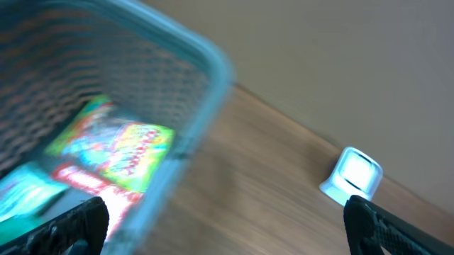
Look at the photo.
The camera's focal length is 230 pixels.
Which direction on screen, down or up, brings the basket seen at (87, 48) to the colourful snack bag seen at (118, 146)? -> down
Would the colourful snack bag seen at (118, 146) be to the right of the fingers in this picture? Yes or no? -> No
How should the gripper move laterally to line up with the basket seen at (87, 48): to the right or to the left? -> left
